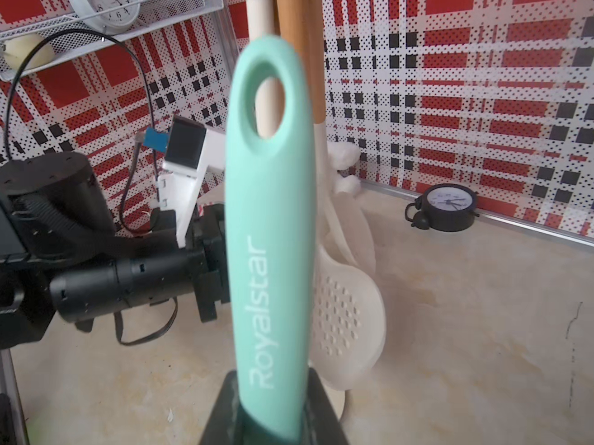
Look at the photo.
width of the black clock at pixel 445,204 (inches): 4.7
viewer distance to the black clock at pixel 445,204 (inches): 21.6
